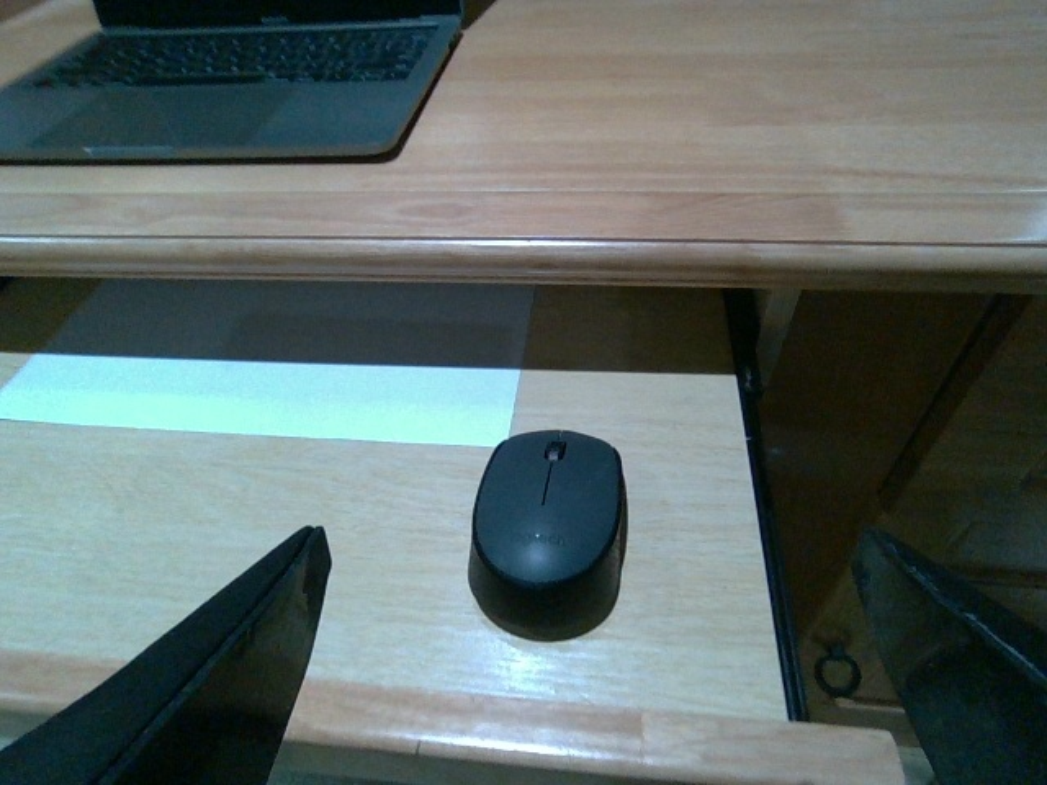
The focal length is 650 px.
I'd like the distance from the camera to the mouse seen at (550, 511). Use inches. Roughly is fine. 10 inches
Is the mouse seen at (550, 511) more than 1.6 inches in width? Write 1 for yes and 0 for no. 1
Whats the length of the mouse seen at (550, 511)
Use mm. 90 millimeters
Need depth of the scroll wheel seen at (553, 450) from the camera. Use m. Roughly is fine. 0.28 meters
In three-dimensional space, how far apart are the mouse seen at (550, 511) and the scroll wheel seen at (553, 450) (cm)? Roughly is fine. 3 centimeters
